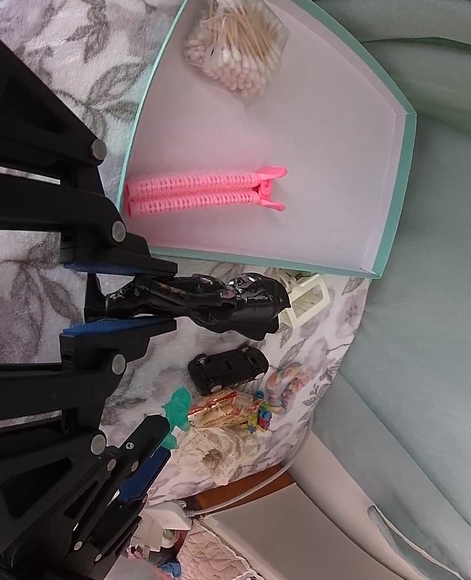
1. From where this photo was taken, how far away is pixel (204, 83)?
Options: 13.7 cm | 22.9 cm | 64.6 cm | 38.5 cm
13.7 cm
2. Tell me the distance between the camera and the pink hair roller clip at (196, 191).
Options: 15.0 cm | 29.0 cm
15.0 cm
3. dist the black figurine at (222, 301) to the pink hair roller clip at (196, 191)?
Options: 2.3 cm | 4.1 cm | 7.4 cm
7.4 cm
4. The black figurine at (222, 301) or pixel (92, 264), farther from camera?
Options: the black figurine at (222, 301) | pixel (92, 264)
the black figurine at (222, 301)
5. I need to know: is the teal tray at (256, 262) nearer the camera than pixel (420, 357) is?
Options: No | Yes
Yes
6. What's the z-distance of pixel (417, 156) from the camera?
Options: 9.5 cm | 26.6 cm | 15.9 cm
26.6 cm
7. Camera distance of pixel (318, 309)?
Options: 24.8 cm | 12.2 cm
24.8 cm
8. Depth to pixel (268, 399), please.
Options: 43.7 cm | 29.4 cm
29.4 cm
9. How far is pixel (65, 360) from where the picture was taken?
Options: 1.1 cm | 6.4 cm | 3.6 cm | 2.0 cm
6.4 cm
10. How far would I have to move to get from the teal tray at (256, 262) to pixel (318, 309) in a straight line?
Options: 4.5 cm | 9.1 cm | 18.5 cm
9.1 cm
